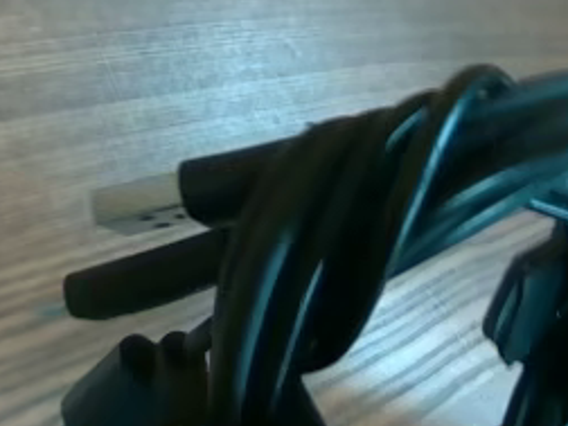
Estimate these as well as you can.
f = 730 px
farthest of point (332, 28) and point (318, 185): point (332, 28)
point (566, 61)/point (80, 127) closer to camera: point (80, 127)
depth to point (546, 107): 10.2 centimeters
